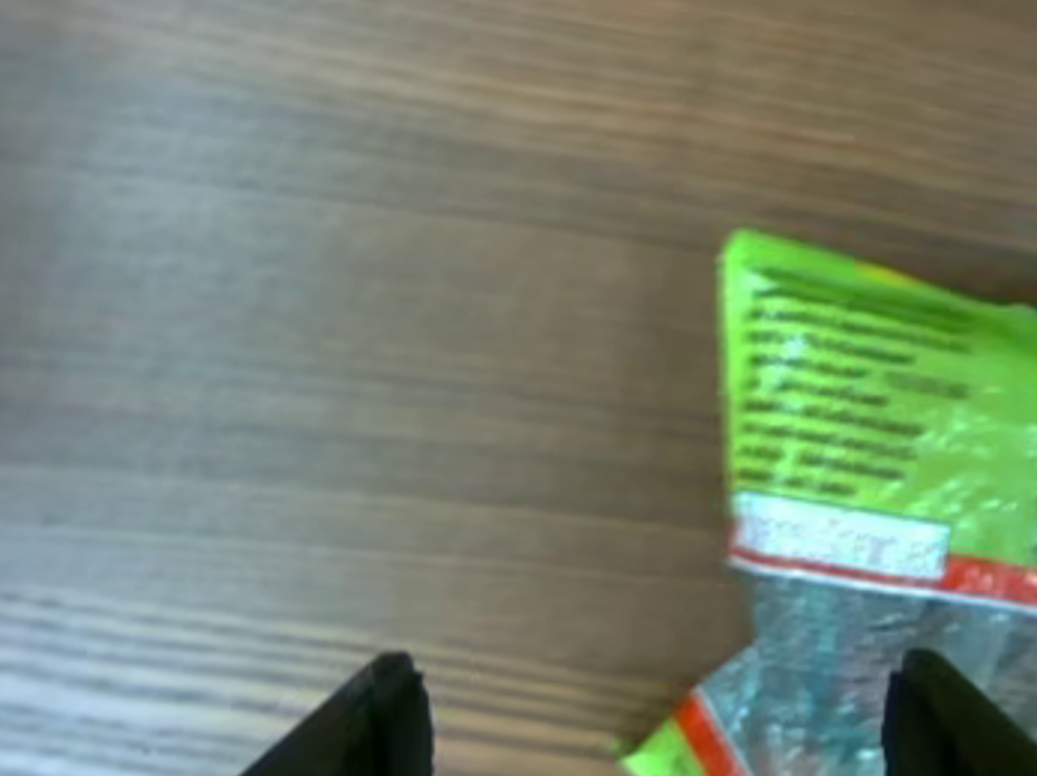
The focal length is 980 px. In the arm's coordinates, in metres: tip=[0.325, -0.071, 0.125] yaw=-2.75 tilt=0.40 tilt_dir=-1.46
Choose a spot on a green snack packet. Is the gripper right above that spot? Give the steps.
Green snack packet: pixel (999, 453)
Going straight down, the gripper lands at: (595, 461)
Offset right in the image ~ 0.086 m
Offset up in the image ~ 0.006 m
Image right, in the arm's axes = (cos(yaw), sin(yaw)) = (cos(-2.75), sin(-2.75)) = (-0.924, -0.382)
Image up, in the arm's axes = (-sin(yaw), cos(yaw)) = (0.382, -0.924)
Move = offset right * image right + offset up * image up = 0.086 * (-0.924, -0.382) + 0.006 * (0.382, -0.924) = (-0.077, -0.038) m
New position = tip + move = (0.325, -0.071) + (-0.077, -0.038) = (0.248, -0.109) m
Distance to move = sqrt((-0.077)**2 + (-0.038)**2) = 0.086 m
Lined up (within 0.02 m)? 0.086 >= 0.02, so no
